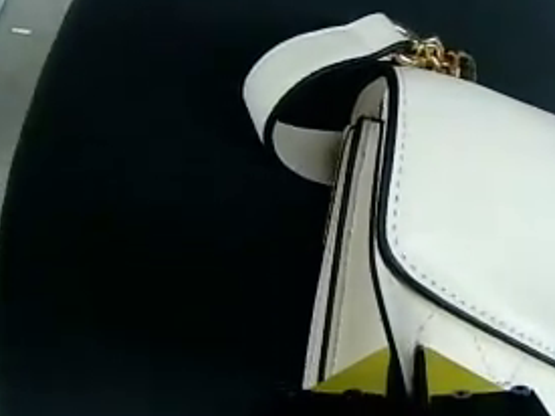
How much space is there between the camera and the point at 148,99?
0.14 metres

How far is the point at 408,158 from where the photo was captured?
0.10 meters

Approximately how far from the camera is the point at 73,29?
0.14m

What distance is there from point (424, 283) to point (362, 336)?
22 mm

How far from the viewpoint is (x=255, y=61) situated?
0.15 meters

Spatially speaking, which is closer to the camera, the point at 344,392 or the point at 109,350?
the point at 344,392

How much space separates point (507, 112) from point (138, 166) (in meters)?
0.12

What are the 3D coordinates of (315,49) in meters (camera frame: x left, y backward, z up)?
(-0.010, -0.131, 0.051)

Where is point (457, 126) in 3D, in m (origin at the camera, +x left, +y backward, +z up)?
(-0.048, -0.108, 0.023)

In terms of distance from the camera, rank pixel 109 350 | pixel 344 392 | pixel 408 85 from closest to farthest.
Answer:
pixel 344 392 → pixel 408 85 → pixel 109 350

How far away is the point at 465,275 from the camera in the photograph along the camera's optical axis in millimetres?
104

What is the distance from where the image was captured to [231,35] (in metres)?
0.15

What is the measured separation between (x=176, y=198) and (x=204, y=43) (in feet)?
0.18

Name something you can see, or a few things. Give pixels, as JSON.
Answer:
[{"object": "gold chain", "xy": [436, 55]}]

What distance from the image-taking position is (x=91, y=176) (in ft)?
0.44

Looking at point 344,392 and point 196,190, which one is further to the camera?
point 196,190

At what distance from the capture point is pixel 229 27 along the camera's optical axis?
5.75 inches

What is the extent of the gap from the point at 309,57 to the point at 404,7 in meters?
0.06
